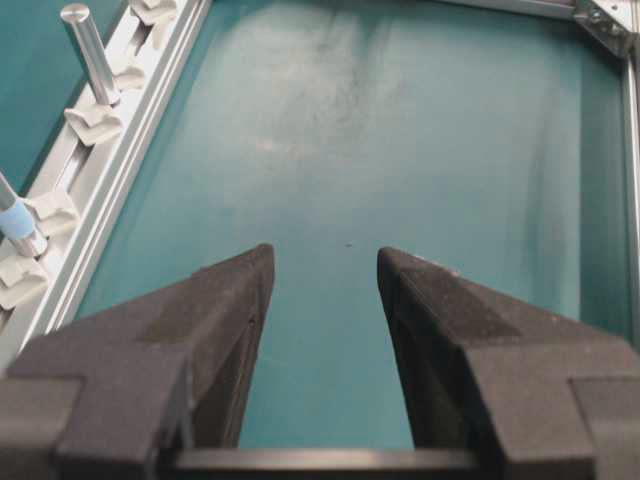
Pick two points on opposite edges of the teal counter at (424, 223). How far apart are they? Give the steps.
Real span ≈ 24.1 cm
Endpoints: (117, 223), (622, 223)
Span in pixels = 622 − 117 = 505 px
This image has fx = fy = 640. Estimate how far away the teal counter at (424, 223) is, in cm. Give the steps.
Distance = focal length × real span ÷ span in pixels = 640 × 24.1 ÷ 505 = 30.5 cm
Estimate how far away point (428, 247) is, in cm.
29.6
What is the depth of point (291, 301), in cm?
28.2
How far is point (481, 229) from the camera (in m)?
0.30
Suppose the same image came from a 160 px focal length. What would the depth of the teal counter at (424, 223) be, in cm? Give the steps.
Distance = focal length × real span ÷ span in pixels = 160 × 24.1 ÷ 505 = 7.6 cm
